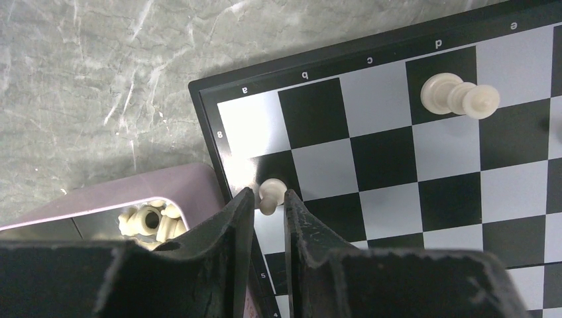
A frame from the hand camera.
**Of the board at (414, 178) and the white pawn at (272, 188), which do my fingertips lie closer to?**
the white pawn

